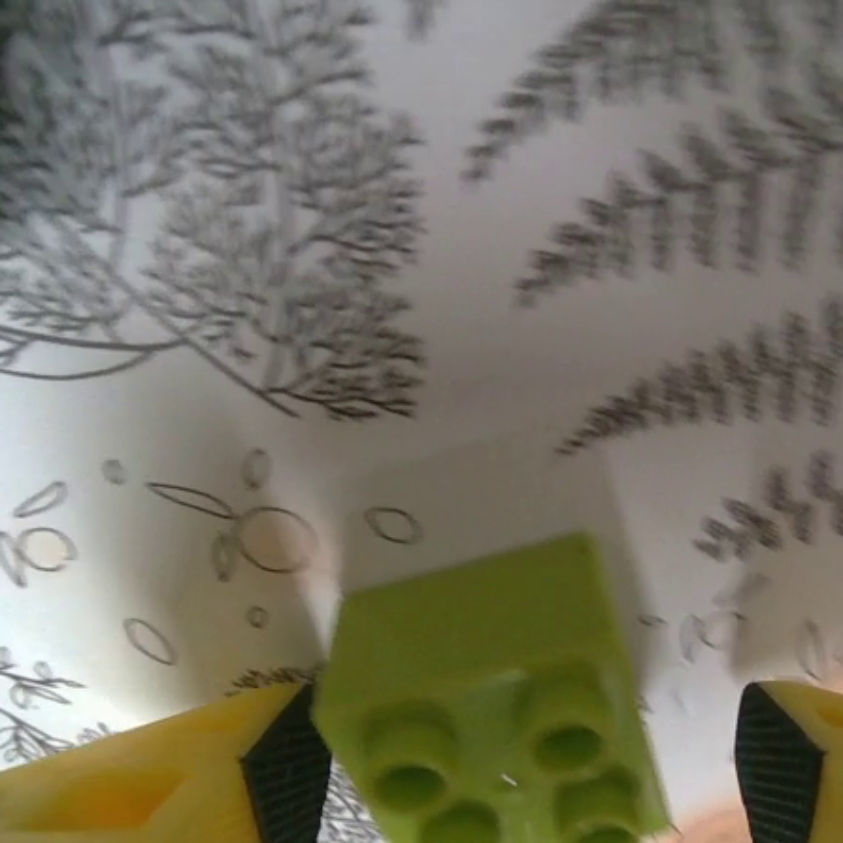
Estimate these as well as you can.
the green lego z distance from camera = 3.0 inches
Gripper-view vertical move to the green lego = Up
